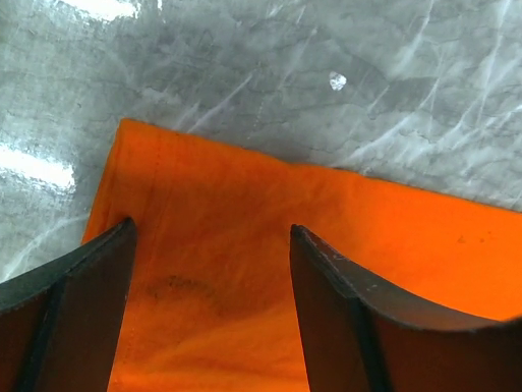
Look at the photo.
the orange cloth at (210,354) separation from fingertips - 6 cm
